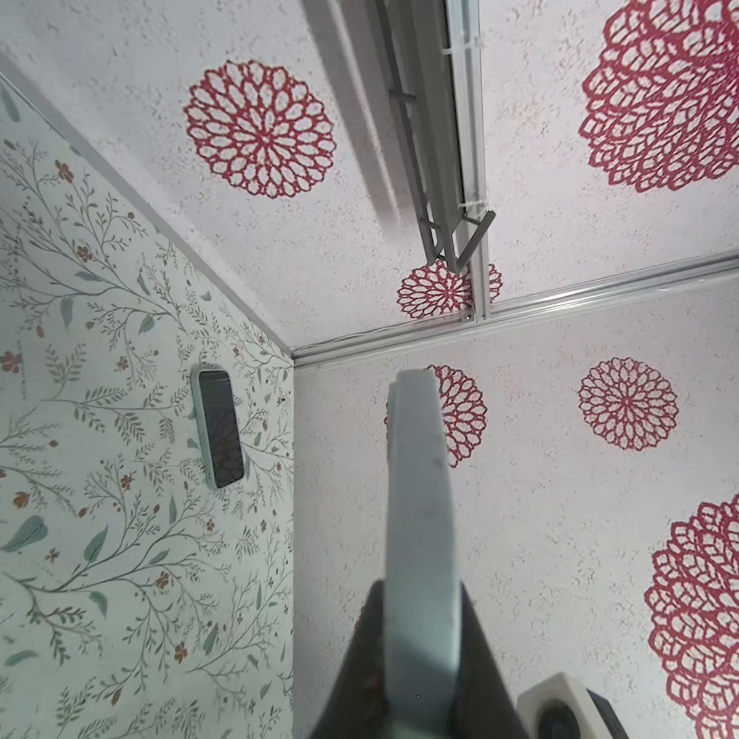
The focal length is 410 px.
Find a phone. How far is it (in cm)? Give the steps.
Pixel: (207, 378)
Opposite edges: (207, 367), (227, 484)
Size in the image = √((227 - 207)² + (484 - 367)²) = 119 px
Real size ≈ 14.7 cm
Distance from the camera = focal length · real size / size in the image = 410 · 14.7 / 119 = 50.6 cm
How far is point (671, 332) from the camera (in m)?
0.807
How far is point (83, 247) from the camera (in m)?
0.406
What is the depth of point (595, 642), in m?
0.647
